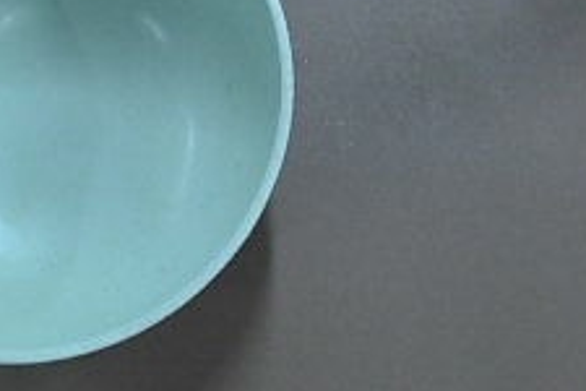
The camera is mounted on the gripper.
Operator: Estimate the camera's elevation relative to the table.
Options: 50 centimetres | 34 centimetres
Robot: 34 centimetres
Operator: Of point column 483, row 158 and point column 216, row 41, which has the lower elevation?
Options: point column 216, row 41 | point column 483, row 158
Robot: point column 483, row 158
